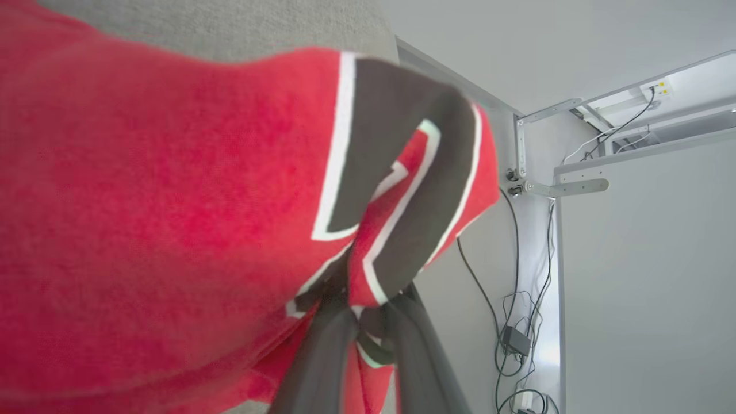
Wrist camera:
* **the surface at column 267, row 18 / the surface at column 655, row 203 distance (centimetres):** 76.9
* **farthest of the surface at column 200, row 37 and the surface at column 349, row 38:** surface at column 349, row 38
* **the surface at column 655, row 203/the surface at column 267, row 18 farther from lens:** surface at column 655, row 203
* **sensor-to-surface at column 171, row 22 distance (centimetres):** 14.4
